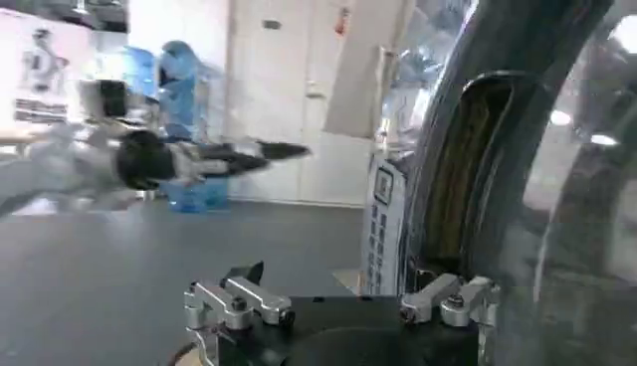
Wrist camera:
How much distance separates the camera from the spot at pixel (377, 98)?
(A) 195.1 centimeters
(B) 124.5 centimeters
(B) 124.5 centimeters

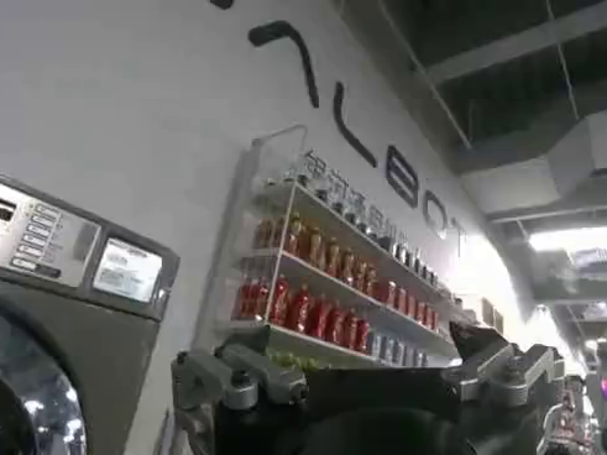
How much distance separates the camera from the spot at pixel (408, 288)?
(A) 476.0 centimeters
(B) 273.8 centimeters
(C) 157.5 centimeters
(B) 273.8 centimeters

